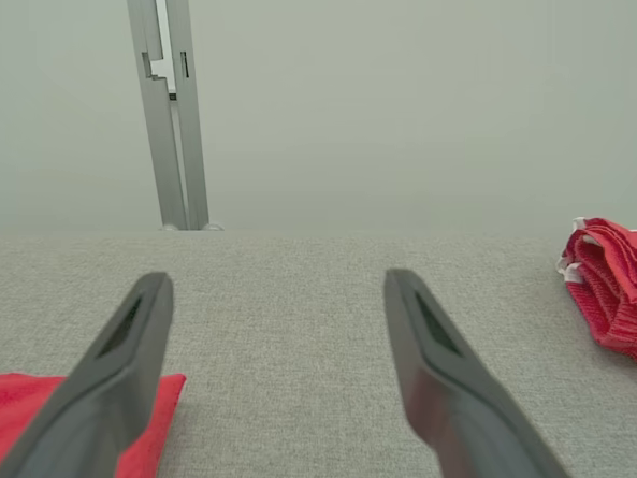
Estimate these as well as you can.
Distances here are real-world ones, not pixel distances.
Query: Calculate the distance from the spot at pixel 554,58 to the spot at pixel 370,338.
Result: 56.4 centimetres
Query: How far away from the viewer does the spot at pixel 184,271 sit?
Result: 42.1 centimetres
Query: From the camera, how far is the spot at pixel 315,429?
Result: 27.7 centimetres
